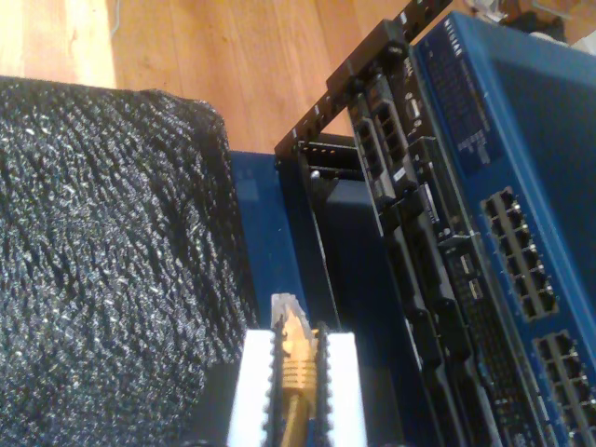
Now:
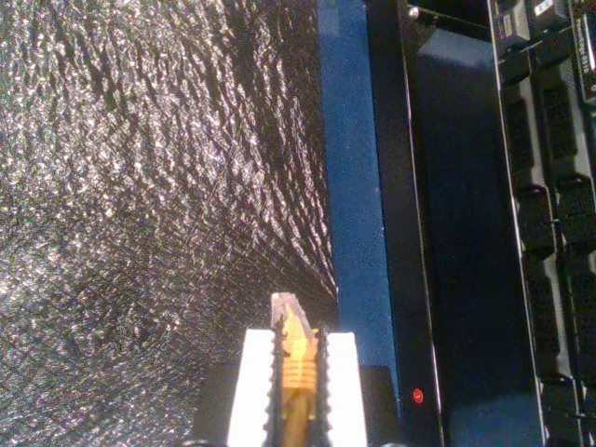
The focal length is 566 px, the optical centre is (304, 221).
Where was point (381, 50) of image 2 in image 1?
[294, 206]
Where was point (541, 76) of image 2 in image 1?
[408, 225]
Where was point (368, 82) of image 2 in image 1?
[288, 232]
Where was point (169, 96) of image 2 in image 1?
[119, 278]
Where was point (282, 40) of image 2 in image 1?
[209, 216]
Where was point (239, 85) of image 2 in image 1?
[177, 258]
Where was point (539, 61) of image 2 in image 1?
[404, 214]
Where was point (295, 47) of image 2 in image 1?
[221, 221]
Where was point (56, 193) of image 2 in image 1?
[30, 375]
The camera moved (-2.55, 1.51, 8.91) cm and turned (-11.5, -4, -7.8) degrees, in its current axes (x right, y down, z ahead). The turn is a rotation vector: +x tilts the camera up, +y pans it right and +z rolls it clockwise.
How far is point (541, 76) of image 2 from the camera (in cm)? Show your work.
In image 1: (408, 225)
Lens distortion: small
With the camera's turn undone = (408, 225) rotated by (11.5, 4, 7.8) degrees = (458, 127)
Disparity in x = 458 − 541 = -83 px
Pixels from centre = 458 − 304 = 154 px
Depth = (focal length × move right − pixels from centre × move ahead) / disparity = (566 × (-2.55) − 154 × 8.91) / (-83) = (-1443.3 − 1372.14) / (-83) = -2815.44 / (-83) = 33.9 cm
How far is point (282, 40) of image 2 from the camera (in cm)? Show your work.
In image 1: (209, 216)
Lens distortion: small
With the camera's turn undone = (209, 216) rotated by (11.5, 4, 7.8) degrees = (257, 91)
Disparity in y = 91 − 40 = 51 px
Pixels from centre = 91 − 221 = -130 px
Depth = (focal length × move down − pixels from centre × move ahead) / disparity = (566 × 1.51 − (-130) × 8.91) / 51 = (854.66 − (-1158.3)) / 51 = 2012.96 / 51 = 39.5 cm
